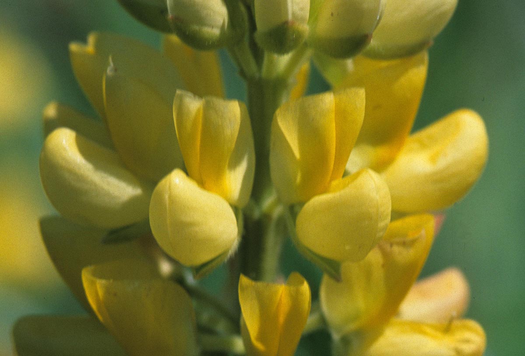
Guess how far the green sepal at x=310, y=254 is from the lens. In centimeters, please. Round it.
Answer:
About 10 centimeters from the camera.
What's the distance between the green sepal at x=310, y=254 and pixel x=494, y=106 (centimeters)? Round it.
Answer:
About 6 centimeters, straight-line.
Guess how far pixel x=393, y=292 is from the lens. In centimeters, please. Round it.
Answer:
It's roughly 11 centimeters from the lens.
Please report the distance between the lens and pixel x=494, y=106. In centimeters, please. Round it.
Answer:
Estimated at 15 centimeters.
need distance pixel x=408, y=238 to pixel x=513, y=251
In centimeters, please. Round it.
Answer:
It's about 5 centimeters.
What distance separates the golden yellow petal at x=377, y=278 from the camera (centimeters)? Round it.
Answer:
The camera is 11 centimeters from the golden yellow petal at x=377, y=278.
